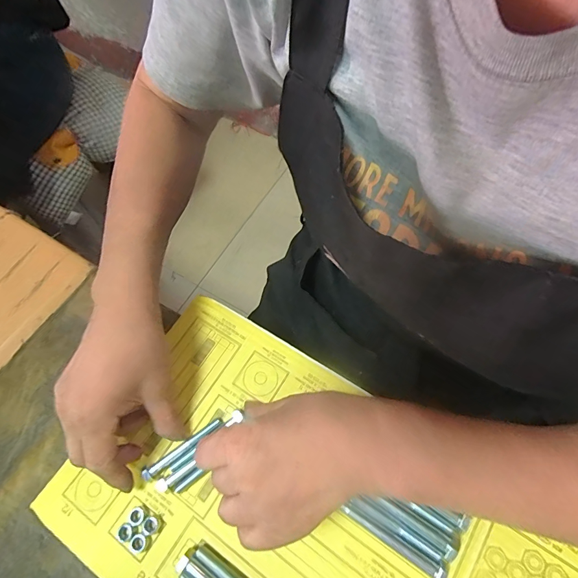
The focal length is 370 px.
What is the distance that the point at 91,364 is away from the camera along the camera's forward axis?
0.838ft

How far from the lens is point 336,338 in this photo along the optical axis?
34.3 centimetres

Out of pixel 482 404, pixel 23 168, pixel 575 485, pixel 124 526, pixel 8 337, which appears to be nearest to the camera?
pixel 575 485

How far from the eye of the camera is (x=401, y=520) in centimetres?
26.2

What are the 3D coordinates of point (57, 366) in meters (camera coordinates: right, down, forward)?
(-0.208, 0.070, 0.332)

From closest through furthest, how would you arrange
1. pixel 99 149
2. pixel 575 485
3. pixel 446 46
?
pixel 446 46 < pixel 575 485 < pixel 99 149

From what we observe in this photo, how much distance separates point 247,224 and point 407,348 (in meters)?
0.971

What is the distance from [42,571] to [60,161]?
0.805 metres

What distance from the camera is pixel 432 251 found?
0.212m

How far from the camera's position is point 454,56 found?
0.480ft

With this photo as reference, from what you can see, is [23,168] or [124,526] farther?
[23,168]

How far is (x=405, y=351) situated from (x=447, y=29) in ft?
0.719

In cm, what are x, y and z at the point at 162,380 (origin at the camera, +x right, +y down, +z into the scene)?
(-9.4, 6.8, 27.6)

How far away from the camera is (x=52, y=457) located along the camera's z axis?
302mm

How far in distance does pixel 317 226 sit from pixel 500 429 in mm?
166

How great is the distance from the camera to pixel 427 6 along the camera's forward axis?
5.71 inches

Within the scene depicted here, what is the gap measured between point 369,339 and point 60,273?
1.013ft

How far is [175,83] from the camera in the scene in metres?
0.287

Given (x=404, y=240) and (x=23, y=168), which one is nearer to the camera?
(x=404, y=240)

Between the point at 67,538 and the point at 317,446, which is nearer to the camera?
the point at 317,446

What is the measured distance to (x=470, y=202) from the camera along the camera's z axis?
0.175 meters

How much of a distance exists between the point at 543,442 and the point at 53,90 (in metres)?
1.012

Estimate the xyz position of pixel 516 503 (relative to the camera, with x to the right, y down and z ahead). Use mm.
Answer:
(116, 109, 187)
